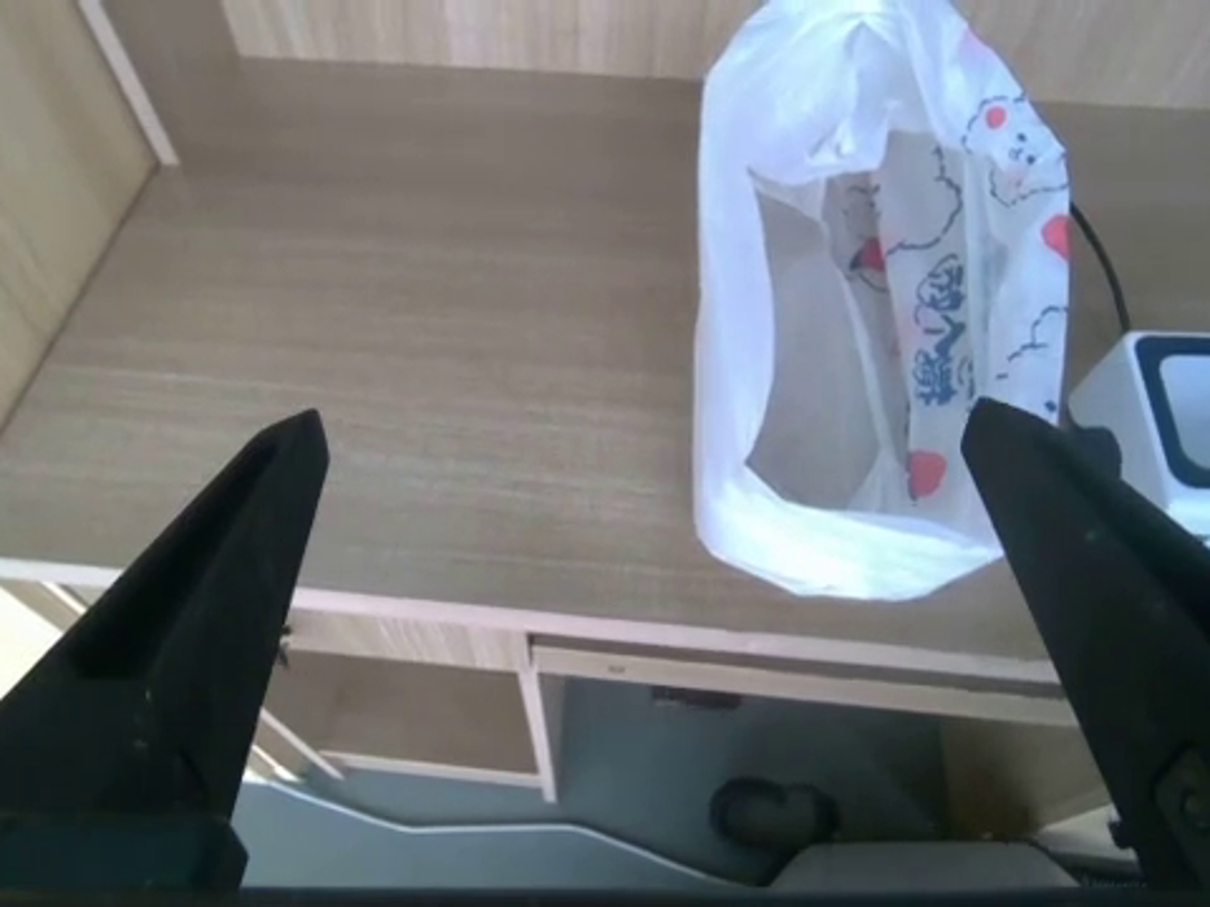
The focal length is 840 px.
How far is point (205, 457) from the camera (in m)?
0.474
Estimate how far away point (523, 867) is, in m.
0.995
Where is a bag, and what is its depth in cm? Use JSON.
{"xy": [881, 154], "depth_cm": 54.0}
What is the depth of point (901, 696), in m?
0.524
